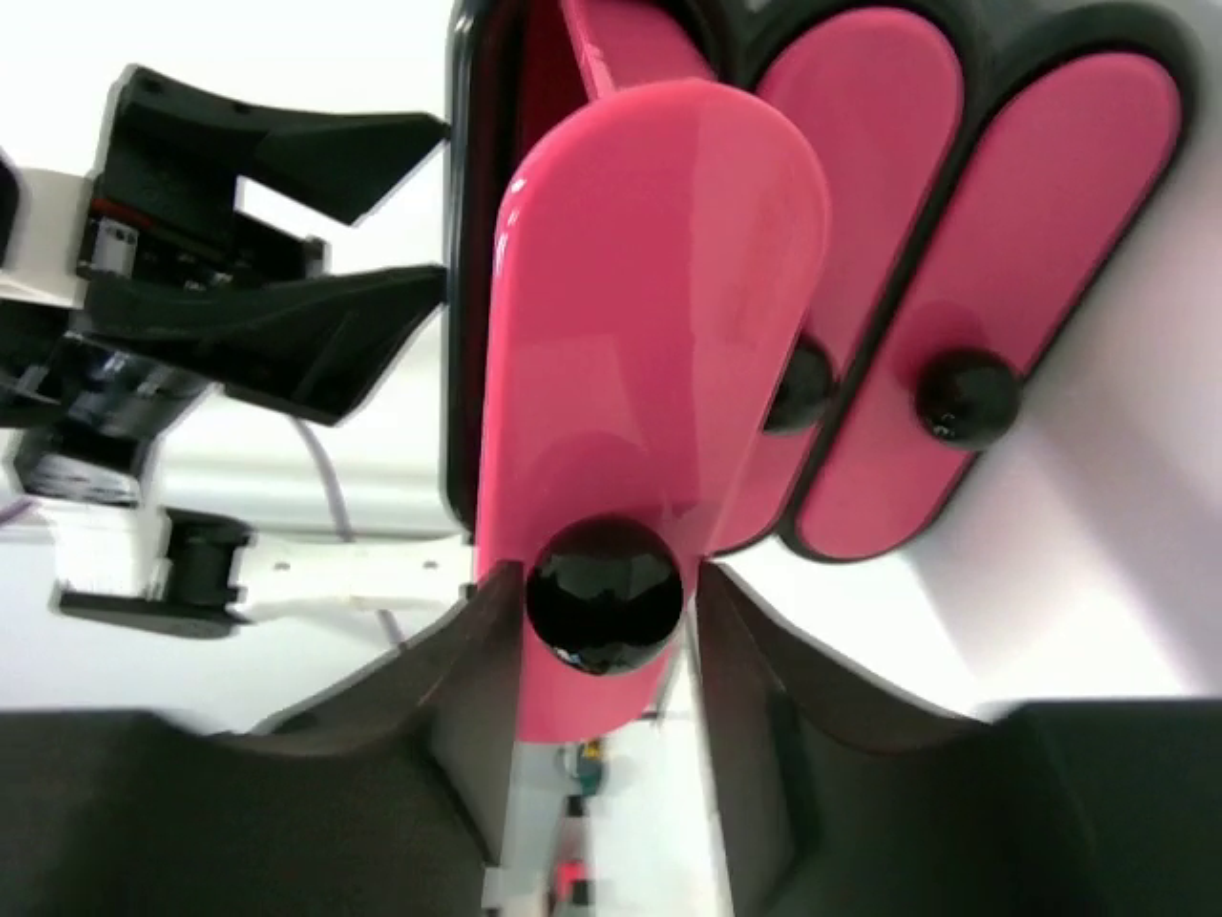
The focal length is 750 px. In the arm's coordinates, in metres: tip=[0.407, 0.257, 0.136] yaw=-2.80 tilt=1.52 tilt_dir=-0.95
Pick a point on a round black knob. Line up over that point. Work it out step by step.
Round black knob: at (604, 587)
Where the gripper would land: (1214, 605)
Offset right in the image ≈ 0.013 m, after correcting for the viewing angle (in raw pixels, the point is left of the landing spot)
Offset up in the image ≈ -0.006 m, after correcting for the viewing angle (in raw pixels, the point is above the landing spot)
Image right, in the arm's axes = (cos(yaw), sin(yaw)) = (cos(-2.80), sin(-2.80)) = (-0.942, -0.335)
Image up, in the arm's axes = (-sin(yaw), cos(yaw)) = (0.335, -0.942)
Move = offset right · image right + offset up · image up = 0.013 · (-0.942, -0.335) + (-0.006) · (0.335, -0.942) = (-0.014, 0.001) m
Target = tip + move = (0.407, 0.257) + (-0.014, 0.001) = (0.393, 0.258) m
Distance to move = √((-0.014)² + 0.001²) = 0.014 m
Lined up before moving (within 0.02 m)? 0.014 < 0.02, so yes
